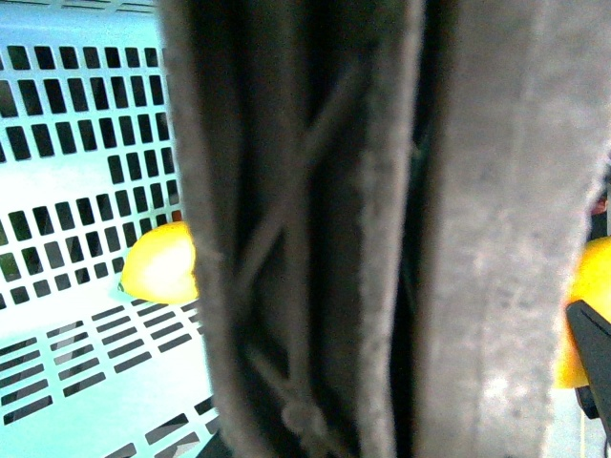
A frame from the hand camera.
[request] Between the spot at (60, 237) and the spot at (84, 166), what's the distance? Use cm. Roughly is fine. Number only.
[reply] 5
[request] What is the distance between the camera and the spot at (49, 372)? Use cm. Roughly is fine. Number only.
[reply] 25
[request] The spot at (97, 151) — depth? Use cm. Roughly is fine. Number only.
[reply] 27
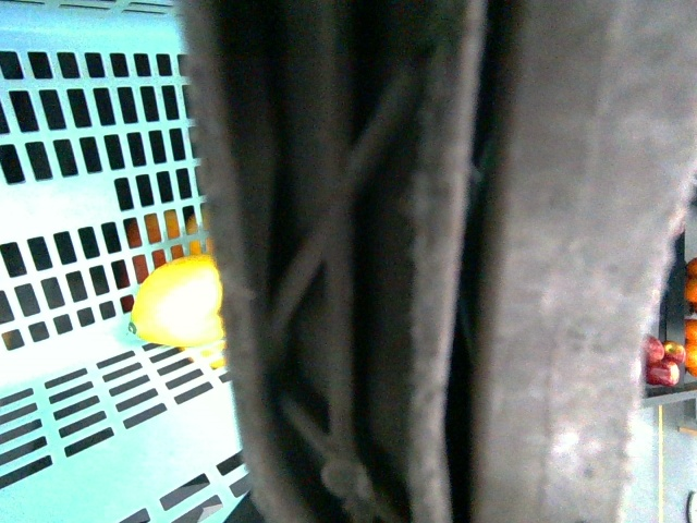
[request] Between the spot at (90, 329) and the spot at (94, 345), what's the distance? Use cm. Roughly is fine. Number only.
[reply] 1
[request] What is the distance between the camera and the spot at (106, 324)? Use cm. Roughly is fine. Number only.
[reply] 29
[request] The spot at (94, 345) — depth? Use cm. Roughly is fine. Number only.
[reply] 29
